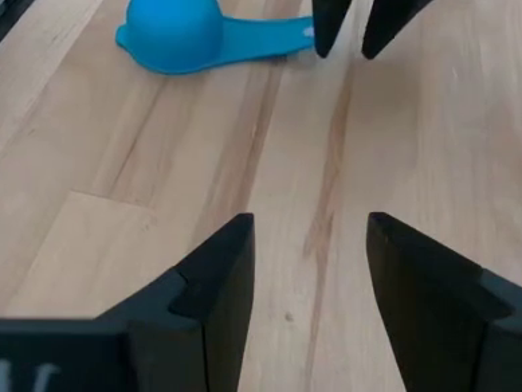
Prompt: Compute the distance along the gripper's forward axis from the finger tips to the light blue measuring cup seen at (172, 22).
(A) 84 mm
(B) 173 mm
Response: (B) 173 mm

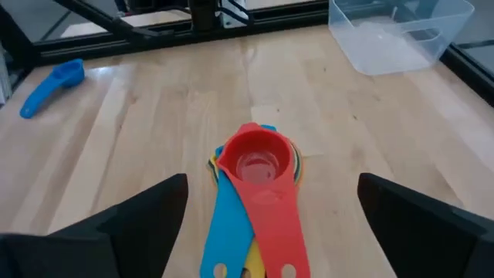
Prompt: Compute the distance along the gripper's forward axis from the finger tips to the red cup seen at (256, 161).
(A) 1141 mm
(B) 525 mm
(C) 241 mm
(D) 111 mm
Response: (D) 111 mm

